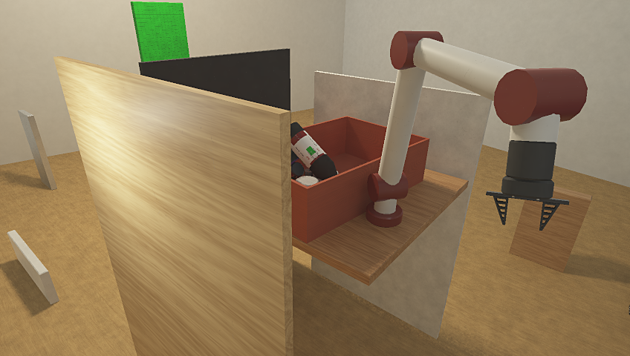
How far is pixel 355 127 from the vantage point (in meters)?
1.525

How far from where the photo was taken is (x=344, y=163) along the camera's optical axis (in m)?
1.501

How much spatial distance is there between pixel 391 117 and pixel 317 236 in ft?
1.262

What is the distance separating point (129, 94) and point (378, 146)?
3.231ft

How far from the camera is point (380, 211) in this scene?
107.5cm

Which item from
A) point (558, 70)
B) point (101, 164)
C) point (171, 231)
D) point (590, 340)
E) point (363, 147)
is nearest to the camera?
point (558, 70)

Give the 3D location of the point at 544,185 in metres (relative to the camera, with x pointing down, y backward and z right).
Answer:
(0.012, -0.551, 0.353)

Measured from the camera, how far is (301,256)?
2.317m

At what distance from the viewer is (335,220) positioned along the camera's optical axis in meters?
1.048

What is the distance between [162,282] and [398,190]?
686 millimetres

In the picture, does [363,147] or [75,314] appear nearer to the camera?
[363,147]

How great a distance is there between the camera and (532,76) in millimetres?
520

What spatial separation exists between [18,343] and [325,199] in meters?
1.743

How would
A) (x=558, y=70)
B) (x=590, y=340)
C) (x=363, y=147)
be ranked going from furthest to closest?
(x=590, y=340)
(x=363, y=147)
(x=558, y=70)

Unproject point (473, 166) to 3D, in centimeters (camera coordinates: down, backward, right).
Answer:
(-4.4, -136.2, 60.2)

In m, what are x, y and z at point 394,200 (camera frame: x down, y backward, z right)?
(0.067, -1.061, 0.236)

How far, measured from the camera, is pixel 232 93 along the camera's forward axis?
1552mm

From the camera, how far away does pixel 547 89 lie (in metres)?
0.518

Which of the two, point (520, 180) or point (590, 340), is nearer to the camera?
point (520, 180)

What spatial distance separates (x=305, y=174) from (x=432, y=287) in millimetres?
830

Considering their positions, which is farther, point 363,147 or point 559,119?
point 363,147

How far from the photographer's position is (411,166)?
1268mm

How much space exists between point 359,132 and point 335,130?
0.331 ft
